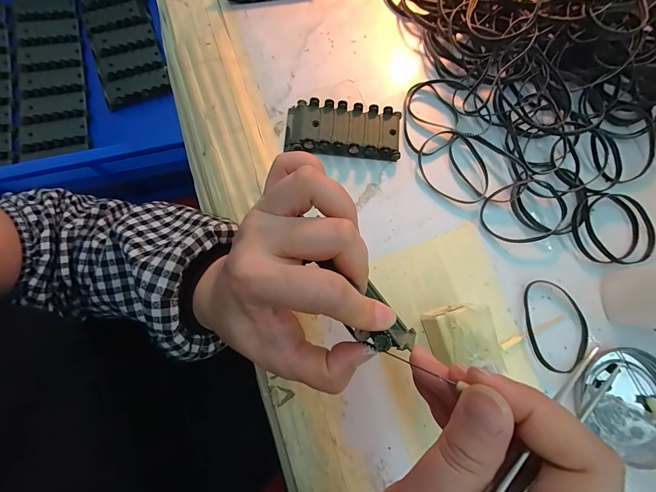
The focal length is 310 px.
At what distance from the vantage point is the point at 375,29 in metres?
0.306

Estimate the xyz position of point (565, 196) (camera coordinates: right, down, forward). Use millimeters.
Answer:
(201, -42, 266)

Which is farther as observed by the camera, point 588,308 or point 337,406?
point 588,308

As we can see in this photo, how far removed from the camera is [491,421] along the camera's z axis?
0.106 meters

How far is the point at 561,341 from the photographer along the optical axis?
24.6cm

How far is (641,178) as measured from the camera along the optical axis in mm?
281

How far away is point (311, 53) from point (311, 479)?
1.151ft

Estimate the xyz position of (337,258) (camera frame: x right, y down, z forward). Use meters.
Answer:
(0.005, 0.006, 0.149)

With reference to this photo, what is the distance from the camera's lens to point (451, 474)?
0.359 ft

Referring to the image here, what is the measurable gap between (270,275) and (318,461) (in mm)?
161

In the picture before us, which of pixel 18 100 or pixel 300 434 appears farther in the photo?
pixel 18 100

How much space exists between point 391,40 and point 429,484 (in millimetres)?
343

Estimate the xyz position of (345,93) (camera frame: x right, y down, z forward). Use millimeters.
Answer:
(16, -139, 287)

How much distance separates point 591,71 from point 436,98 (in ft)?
0.434

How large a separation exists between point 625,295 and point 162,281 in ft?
1.051

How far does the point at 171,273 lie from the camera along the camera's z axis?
0.186 meters

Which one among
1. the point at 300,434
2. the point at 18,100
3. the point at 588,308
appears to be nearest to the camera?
the point at 300,434

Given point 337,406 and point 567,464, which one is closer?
point 567,464

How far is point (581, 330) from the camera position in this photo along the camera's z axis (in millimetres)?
249

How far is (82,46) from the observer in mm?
476

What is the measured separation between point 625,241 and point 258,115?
12.95 inches

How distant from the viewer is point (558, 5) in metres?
0.258

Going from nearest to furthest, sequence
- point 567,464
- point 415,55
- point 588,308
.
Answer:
point 567,464 → point 588,308 → point 415,55
